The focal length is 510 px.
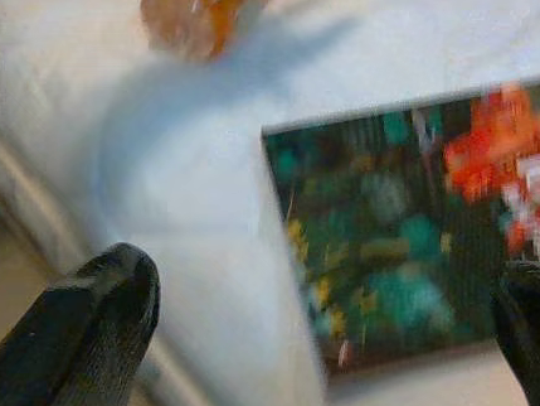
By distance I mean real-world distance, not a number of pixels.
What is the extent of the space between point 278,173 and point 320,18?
0.141 metres

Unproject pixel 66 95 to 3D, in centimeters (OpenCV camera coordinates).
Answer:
(-13.2, -6.9, 34.0)

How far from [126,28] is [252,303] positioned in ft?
0.719

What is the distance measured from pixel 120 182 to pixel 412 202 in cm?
16.7

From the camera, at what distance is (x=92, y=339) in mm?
69

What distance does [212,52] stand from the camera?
33.0 cm

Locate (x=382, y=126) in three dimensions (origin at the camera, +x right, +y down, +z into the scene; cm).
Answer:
(6.2, -4.1, 28.0)

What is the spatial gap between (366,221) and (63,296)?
0.186 metres

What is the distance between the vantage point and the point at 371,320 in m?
0.214

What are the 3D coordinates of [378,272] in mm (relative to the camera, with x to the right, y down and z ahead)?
(49, 32, 227)

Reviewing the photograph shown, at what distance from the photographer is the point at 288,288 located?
238 millimetres

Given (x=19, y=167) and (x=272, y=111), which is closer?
(x=272, y=111)

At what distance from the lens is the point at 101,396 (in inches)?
2.84

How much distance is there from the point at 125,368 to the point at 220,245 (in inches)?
7.05

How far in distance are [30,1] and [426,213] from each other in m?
0.328

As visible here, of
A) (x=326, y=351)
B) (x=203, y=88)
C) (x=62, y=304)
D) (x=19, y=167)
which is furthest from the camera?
(x=19, y=167)

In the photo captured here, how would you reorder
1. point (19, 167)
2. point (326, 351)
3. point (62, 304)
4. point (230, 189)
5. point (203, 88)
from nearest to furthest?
point (62, 304) → point (326, 351) → point (230, 189) → point (203, 88) → point (19, 167)

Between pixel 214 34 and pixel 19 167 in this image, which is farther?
pixel 19 167

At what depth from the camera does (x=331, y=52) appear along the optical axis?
32.9cm

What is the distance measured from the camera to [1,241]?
90.8 cm

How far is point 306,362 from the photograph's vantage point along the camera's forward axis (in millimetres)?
221

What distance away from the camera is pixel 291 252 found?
24.1 cm

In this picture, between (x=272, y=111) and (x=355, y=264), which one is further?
(x=272, y=111)
